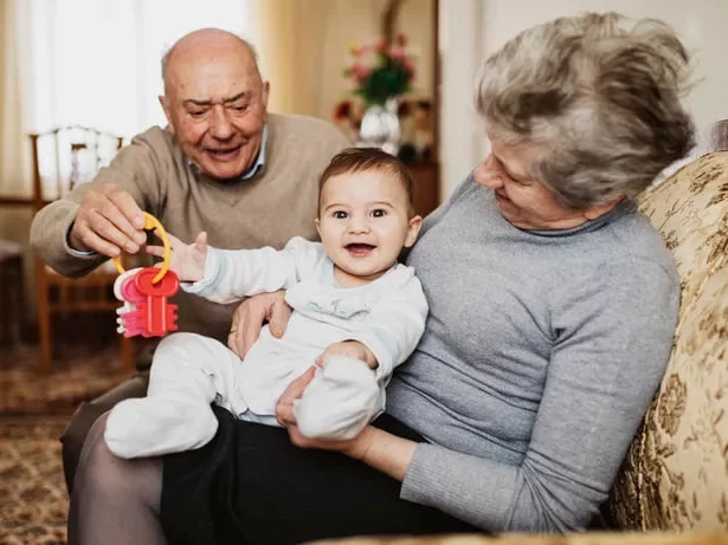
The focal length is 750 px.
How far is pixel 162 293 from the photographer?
1230 millimetres

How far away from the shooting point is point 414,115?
476cm

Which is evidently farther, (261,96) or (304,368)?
(261,96)

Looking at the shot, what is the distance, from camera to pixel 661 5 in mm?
1778

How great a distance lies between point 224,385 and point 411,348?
1.09 ft

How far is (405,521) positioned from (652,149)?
65 centimetres

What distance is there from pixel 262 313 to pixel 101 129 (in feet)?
13.3

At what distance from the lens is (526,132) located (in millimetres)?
1082

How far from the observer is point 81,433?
1619 millimetres

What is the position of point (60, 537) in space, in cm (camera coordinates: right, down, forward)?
(-92, 81, 226)

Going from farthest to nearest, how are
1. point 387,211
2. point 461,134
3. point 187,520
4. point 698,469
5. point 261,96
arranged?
point 461,134, point 261,96, point 387,211, point 187,520, point 698,469

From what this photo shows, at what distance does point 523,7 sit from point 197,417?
2021mm

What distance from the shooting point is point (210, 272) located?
1.36 metres

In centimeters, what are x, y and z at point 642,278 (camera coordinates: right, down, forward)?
(39, 1, 107)

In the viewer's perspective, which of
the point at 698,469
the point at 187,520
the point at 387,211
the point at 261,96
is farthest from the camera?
the point at 261,96

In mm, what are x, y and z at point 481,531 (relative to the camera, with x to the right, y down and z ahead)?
(179, 397, 1162)

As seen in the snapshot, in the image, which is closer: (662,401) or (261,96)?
(662,401)

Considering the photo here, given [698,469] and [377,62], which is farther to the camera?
[377,62]

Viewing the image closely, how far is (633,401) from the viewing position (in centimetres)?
104

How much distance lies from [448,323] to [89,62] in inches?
173

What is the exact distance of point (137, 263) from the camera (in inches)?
174

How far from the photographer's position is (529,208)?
3.81ft

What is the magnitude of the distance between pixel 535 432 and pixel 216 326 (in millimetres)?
983
